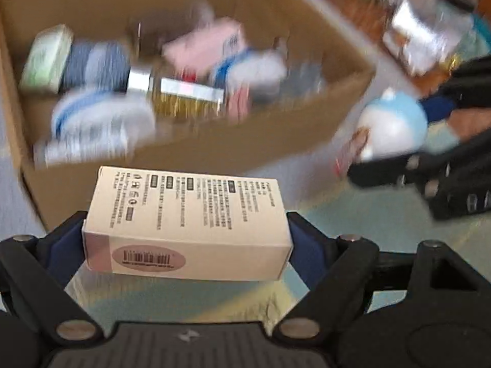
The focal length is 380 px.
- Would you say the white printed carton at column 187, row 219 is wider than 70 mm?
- no
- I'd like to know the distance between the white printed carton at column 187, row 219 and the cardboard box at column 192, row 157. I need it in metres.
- About 0.124 m.
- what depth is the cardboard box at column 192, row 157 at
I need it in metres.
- It's 0.253 m away.
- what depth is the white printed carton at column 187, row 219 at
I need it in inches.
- That's 5.1 in.
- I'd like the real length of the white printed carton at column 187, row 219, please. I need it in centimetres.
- It's 7.2 cm long.
